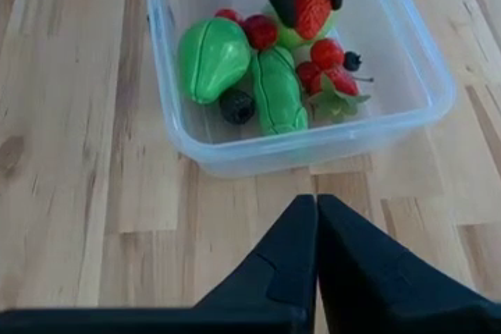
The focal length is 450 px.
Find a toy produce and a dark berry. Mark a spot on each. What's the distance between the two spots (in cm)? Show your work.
Toy produce: at (215, 46), depth ≈ 30.3 cm
Dark berry: at (235, 102), depth ≈ 31.4 cm
Offset across the image ≈ 3.9 cm
Depth offset = 31.4 − 30.3 = 1.1 cm
Straight-line distance = √(offset across the image² + depth offset²) = √(3.9² + 1.1²) = 4.1 cm
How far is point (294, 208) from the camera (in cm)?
9.7
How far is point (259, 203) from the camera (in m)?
0.294
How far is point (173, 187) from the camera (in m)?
0.295
